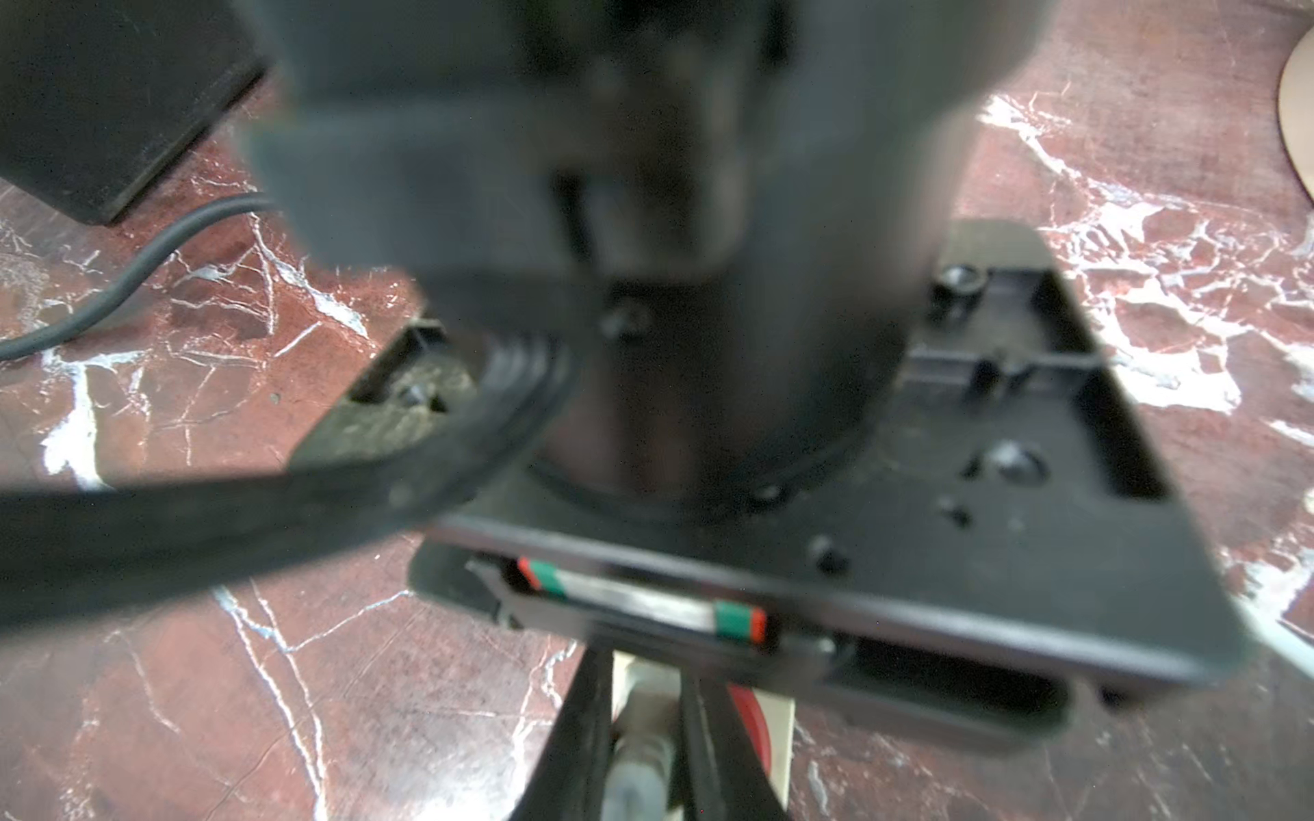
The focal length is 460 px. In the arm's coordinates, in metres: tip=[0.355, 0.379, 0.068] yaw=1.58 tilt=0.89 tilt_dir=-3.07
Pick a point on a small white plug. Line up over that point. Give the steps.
Small white plug: at (641, 754)
Going straight down, the gripper lands at: (661, 656)
Error right in the image ≈ 0.001 m
Error up in the image ≈ -0.009 m
Image right, in the arm's axes = (cos(yaw), sin(yaw)) = (cos(1.58), sin(1.58)) = (-0.009, 1.000)
Image up, in the arm's axes = (-sin(yaw), cos(yaw)) = (-1.000, -0.009)
Move = error right × image right + error up × image up = 0.001 × (-0.009, 1.000) + (-0.009) × (-1.000, -0.009) = (0.009, 0.001) m
Goal = tip + move = (0.355, 0.379) + (0.009, 0.001) = (0.364, 0.380) m
Length of the move = √(0.009² + 0.001²) = 0.009 m
Lined up to begin with (within 0.02 m)? 0.009 < 0.02, so yes
